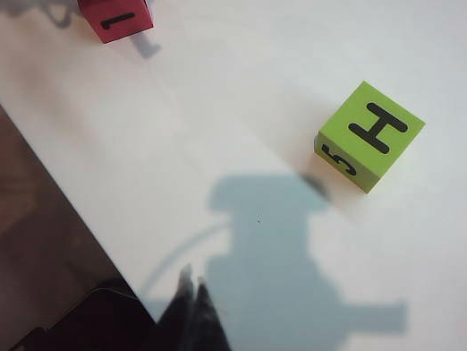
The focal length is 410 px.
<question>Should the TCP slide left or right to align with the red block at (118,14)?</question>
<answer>left</answer>
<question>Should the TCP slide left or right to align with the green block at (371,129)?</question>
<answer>right</answer>
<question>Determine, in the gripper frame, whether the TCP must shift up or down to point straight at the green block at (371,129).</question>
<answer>down</answer>
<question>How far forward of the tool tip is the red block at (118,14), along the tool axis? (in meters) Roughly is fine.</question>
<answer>about 0.30 m</answer>
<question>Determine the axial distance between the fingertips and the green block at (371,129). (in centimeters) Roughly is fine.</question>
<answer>about 18 cm</answer>
